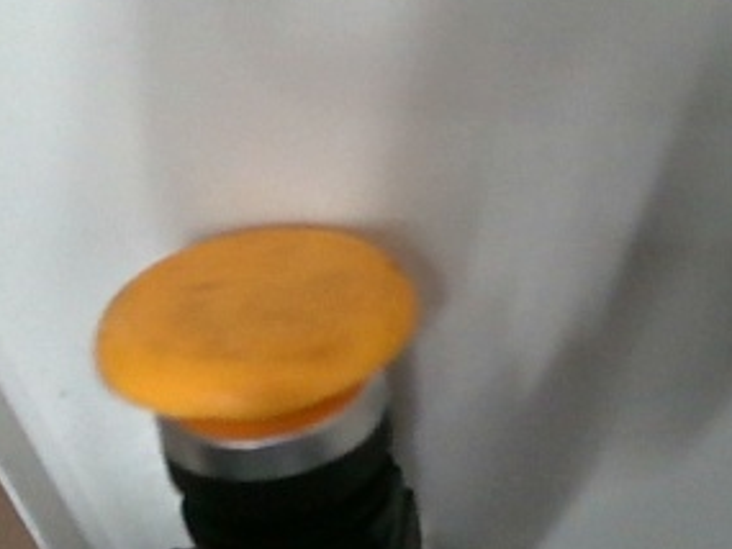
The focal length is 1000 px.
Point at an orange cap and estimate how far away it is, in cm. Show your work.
Location: (250, 332)
Endpoints: (100, 371), (414, 293)
Apparent span = √((414 - 100)² + (371 - 293)²) = 324 px
Real span ≈ 4.0 cm
Depth = focal length × real span / apparent span = 1000 × 4.0 / 324 = 12.3 cm
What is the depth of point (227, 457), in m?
0.121
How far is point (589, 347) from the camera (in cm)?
13.9
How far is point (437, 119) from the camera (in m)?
0.126
